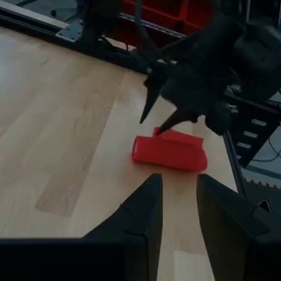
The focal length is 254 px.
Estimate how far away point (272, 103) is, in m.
0.78
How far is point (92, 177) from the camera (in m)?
0.36
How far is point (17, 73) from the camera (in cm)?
49.0
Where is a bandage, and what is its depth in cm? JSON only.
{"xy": [169, 151], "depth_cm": 41.3}
